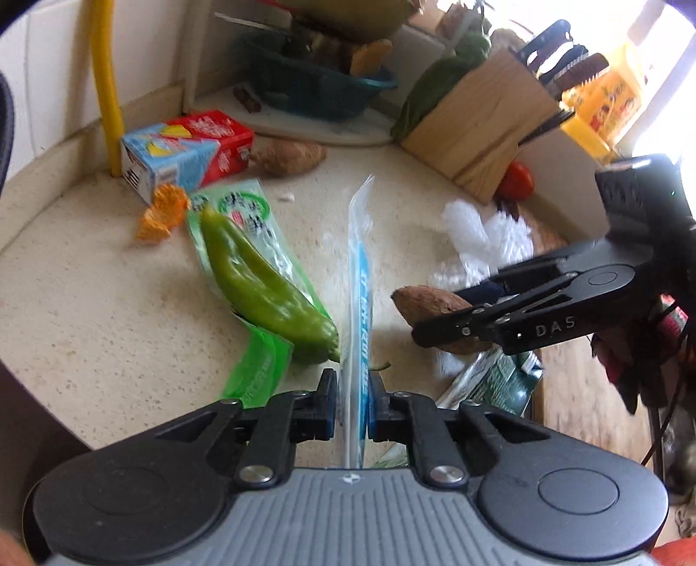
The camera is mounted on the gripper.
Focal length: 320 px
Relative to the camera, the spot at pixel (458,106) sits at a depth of 14 inches.
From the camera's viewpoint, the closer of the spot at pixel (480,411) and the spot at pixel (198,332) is the spot at pixel (480,411).
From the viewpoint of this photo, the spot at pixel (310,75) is 12 inches away.
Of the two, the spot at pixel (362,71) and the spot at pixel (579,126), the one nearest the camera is the spot at pixel (362,71).
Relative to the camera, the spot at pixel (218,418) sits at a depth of 3 inches.
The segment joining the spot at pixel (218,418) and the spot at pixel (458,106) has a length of 17 inches.
